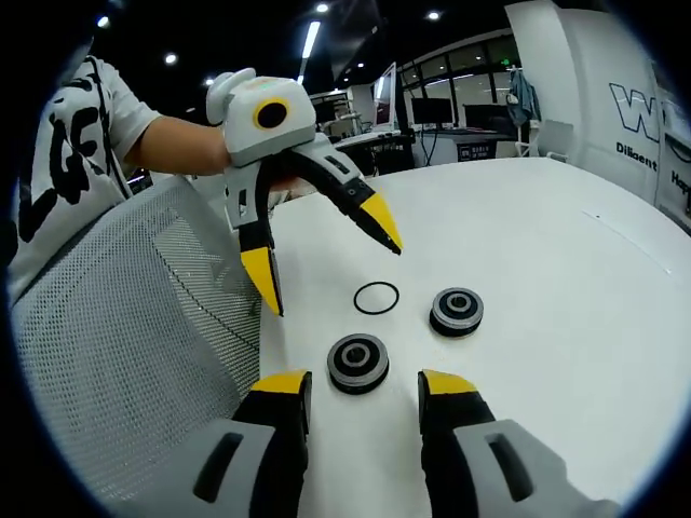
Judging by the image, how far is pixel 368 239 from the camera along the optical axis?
1.040 ft

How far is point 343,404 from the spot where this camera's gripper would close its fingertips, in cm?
3.4

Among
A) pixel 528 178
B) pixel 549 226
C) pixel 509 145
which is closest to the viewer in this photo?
pixel 549 226

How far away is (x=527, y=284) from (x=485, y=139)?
2184mm

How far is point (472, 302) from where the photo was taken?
162 mm

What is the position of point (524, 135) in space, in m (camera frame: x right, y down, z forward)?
(1.755, -1.369, 1.609)

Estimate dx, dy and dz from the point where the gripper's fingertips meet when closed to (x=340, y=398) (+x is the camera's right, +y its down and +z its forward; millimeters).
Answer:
(-14, 28, 13)

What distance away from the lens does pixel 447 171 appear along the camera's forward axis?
568 mm

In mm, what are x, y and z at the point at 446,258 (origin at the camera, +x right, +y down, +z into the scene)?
(103, -9, 246)

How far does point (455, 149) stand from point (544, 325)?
204.7 cm

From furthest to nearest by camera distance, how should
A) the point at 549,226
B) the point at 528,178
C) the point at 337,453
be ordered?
the point at 528,178 → the point at 549,226 → the point at 337,453

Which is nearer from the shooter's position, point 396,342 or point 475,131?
point 396,342

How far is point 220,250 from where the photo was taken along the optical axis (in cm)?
25.4

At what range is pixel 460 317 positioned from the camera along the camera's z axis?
154 mm

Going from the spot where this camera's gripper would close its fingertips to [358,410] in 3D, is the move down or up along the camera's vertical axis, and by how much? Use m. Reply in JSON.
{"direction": "down", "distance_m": 0.032}

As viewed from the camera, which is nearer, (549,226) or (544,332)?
(544,332)

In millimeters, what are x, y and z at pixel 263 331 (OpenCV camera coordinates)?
(-90, 64, 206)

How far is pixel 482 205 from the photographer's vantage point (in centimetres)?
34.9

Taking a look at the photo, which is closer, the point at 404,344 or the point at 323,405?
the point at 323,405

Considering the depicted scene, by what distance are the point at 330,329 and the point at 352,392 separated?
66 mm

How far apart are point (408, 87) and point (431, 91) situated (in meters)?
0.613

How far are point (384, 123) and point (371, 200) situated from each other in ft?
2.188

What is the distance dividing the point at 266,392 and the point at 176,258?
0.184 metres

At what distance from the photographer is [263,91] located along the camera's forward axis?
0.116 metres

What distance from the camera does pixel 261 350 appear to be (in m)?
0.187

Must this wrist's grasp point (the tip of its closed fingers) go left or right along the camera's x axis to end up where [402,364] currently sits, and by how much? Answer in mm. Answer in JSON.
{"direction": "right", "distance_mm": 30}

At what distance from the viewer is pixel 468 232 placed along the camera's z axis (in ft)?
0.928
